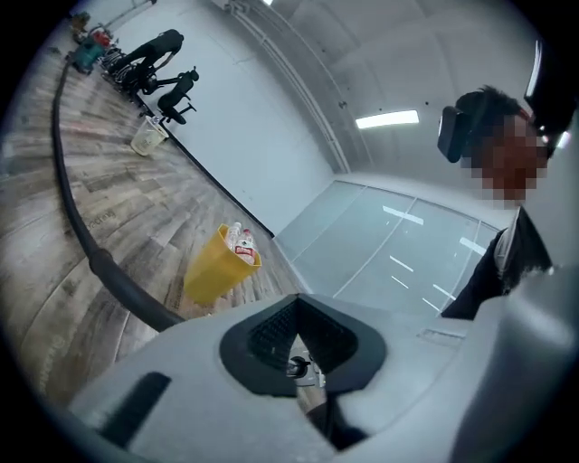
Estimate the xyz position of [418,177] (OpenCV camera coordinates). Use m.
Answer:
(2.477, -1.028, 2.087)

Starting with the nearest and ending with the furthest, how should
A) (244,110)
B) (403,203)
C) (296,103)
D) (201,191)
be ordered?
(201,191)
(403,203)
(244,110)
(296,103)

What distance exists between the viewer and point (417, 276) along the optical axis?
133.7 cm

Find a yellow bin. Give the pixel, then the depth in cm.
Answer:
(213, 269), 42.1 cm

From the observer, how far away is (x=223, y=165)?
2652 millimetres

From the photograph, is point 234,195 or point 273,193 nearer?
point 234,195

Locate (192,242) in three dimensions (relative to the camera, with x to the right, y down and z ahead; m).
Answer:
(-0.601, 0.081, 0.703)

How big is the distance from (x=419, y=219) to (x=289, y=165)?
298.4cm

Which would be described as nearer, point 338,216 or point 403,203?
point 403,203

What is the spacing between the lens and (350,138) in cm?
325.5

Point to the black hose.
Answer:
(70, 212)

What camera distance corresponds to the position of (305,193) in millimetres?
3776

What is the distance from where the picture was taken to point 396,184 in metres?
2.342

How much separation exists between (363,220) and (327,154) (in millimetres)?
2329

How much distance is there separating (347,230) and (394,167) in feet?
6.465

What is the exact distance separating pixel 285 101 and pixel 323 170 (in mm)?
2068

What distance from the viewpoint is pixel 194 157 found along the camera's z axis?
2331 millimetres

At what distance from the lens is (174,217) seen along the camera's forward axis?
2.285ft

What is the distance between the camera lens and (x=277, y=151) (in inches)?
118.93
